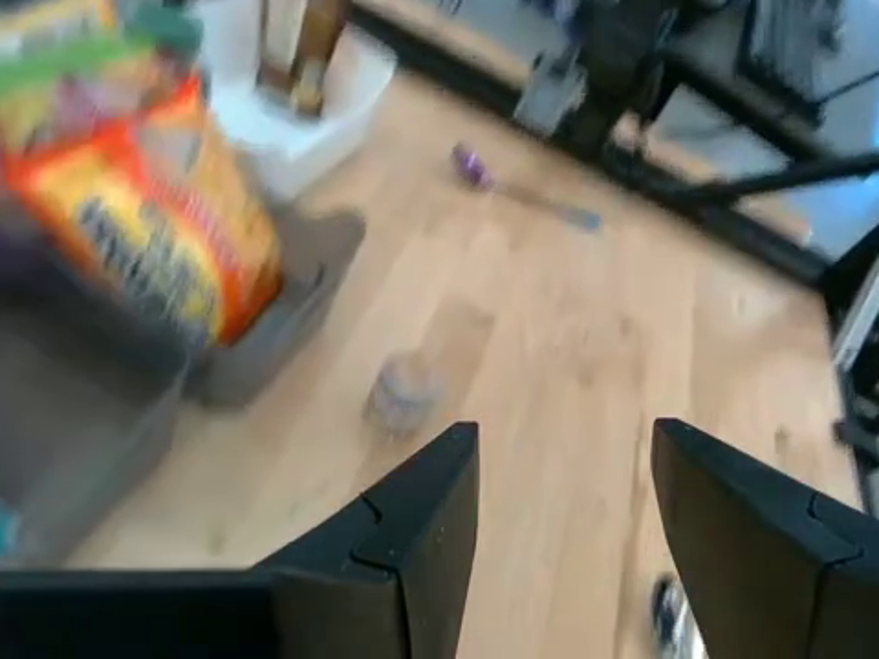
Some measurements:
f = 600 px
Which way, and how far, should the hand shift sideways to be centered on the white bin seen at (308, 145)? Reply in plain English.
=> Measured left/right from the fingertips, the white bin seen at (308, 145) sits 15.8 centimeters to the left.
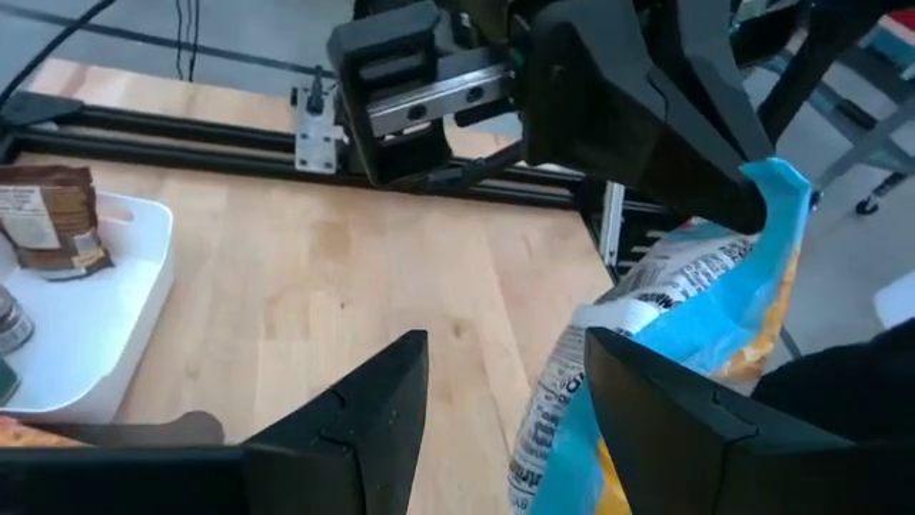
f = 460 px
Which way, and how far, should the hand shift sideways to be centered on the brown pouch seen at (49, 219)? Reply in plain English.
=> Measured left/right from the fingertips, the brown pouch seen at (49, 219) sits 34.5 centimeters to the left.
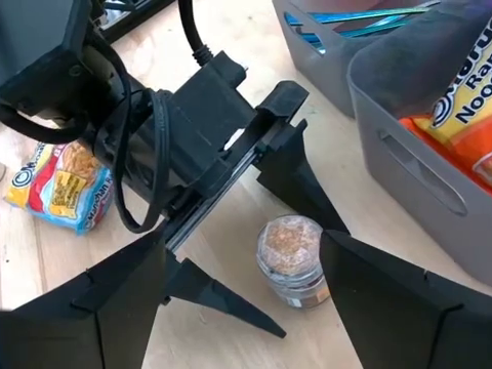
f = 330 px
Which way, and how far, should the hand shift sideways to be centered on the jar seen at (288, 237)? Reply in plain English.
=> Measured left/right from the fingertips, the jar seen at (288, 237) sits 3.0 centimeters to the right.
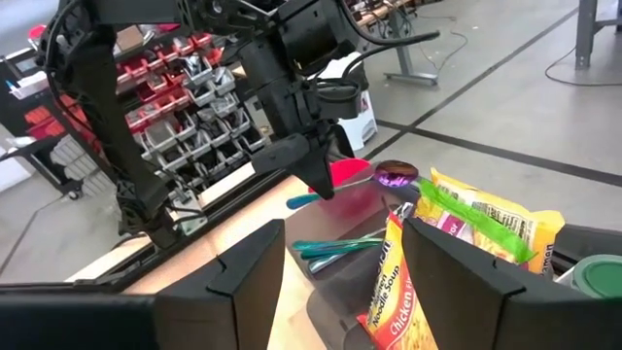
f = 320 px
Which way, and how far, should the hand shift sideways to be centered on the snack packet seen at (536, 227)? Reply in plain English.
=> Measured left/right from the fingertips, the snack packet seen at (536, 227) sits 16.1 centimeters to the right.
